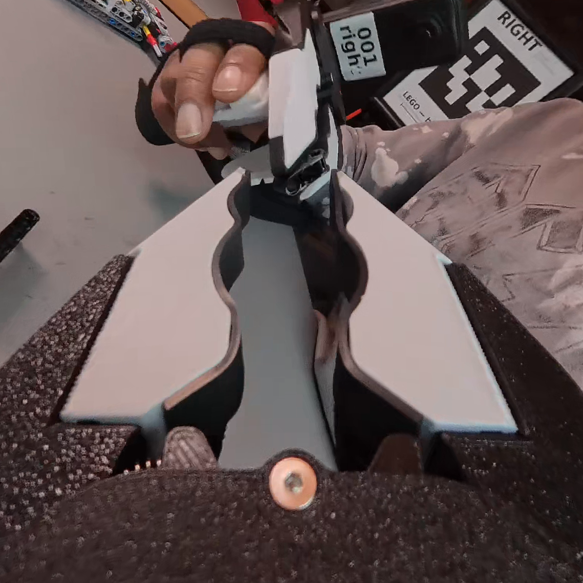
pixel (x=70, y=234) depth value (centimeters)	20.6
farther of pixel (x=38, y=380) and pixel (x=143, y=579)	pixel (x=38, y=380)
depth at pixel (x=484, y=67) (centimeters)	69.9
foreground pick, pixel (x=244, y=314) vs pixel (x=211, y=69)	pixel (x=211, y=69)
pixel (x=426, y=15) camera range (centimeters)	21.1
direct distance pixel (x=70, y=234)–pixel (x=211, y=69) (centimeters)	10.9
